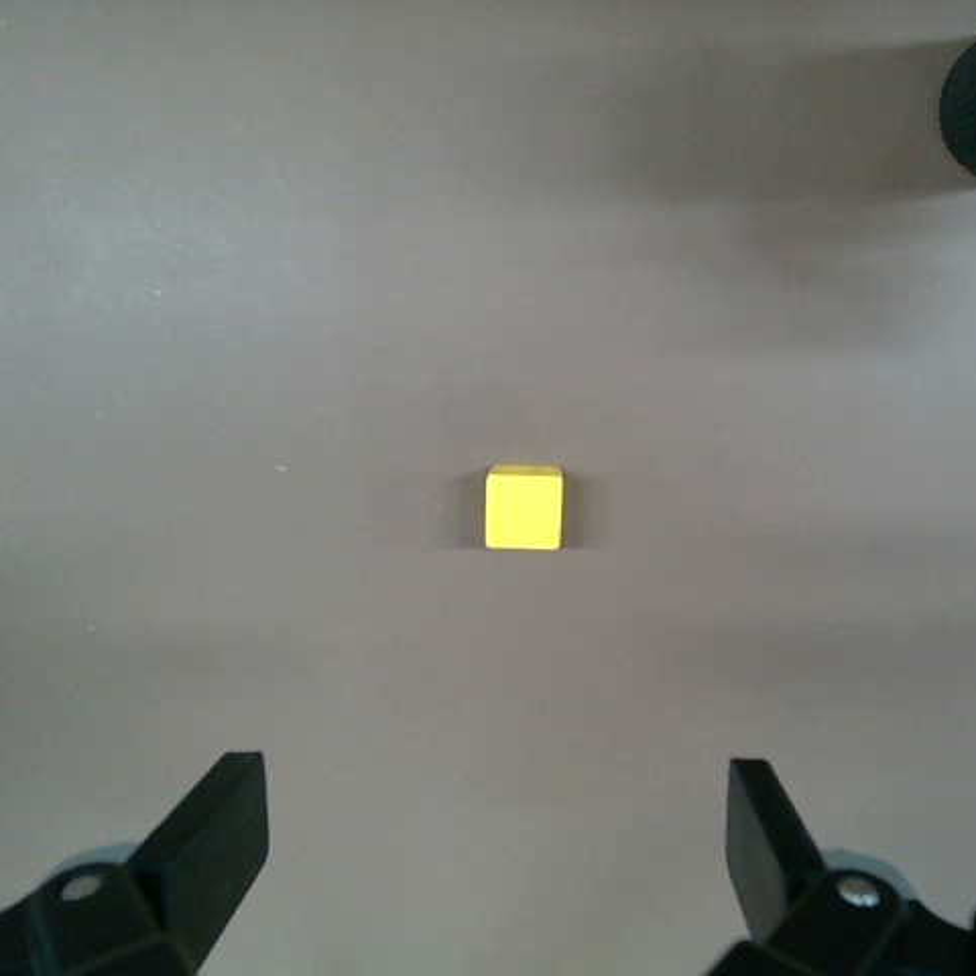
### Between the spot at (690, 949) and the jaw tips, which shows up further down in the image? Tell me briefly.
In the image, the spot at (690, 949) appears further down.

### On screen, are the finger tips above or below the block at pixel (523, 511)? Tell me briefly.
The finger tips appear below the block at pixel (523, 511) in the camera image.

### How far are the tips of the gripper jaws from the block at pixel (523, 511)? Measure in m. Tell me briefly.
The gap between the jaw tips and the block at pixel (523, 511) is about 0.352 m.

